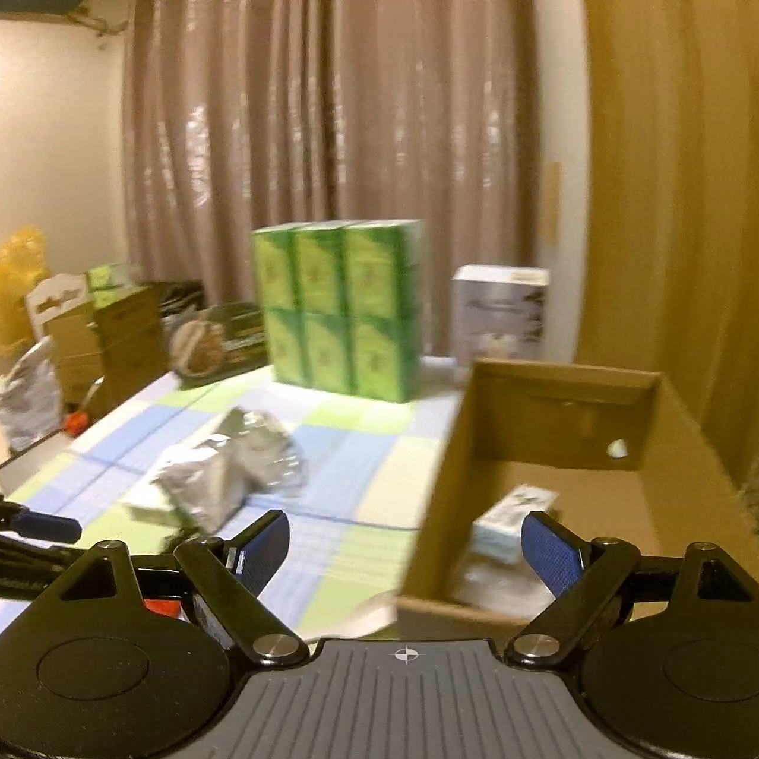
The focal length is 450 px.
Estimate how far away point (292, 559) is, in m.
0.389
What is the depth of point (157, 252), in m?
1.725
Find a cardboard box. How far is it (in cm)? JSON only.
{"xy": [530, 421], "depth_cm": 48.5}
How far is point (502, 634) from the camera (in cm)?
18.1
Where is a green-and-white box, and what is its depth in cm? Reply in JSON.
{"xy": [382, 250], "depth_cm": 56.0}
